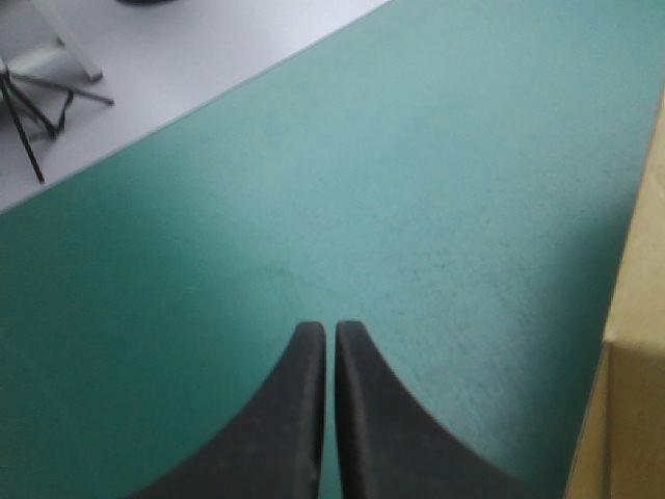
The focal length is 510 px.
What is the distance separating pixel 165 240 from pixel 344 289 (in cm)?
16.3

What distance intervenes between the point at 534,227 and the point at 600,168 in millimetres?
76

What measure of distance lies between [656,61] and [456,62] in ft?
0.56

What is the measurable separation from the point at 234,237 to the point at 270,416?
37.1 centimetres

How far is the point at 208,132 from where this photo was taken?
49.9cm

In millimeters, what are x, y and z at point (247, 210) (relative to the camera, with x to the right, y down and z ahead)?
(-71, -12, 452)

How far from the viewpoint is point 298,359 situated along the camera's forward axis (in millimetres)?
96

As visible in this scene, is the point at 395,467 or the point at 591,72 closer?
the point at 395,467

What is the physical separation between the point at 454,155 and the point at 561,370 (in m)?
0.19

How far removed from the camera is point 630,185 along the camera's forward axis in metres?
0.40

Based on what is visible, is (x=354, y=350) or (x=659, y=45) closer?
(x=354, y=350)

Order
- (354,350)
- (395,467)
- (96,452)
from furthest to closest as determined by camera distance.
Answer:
(96,452), (354,350), (395,467)

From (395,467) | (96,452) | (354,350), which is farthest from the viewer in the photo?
(96,452)

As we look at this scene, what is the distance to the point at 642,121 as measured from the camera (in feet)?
1.41

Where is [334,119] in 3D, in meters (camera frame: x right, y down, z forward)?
(0.005, -0.099, 0.486)

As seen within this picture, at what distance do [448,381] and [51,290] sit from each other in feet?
1.10

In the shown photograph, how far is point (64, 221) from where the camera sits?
0.47m

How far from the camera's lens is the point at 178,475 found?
2.45 inches

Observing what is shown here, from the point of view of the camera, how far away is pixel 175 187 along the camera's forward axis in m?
0.47

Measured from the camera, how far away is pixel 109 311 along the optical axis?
0.42 metres

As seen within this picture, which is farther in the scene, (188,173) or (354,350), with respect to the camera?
(188,173)

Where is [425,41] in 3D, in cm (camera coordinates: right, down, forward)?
(9.7, -18.3, 51.7)

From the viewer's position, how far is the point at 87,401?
1.289 ft
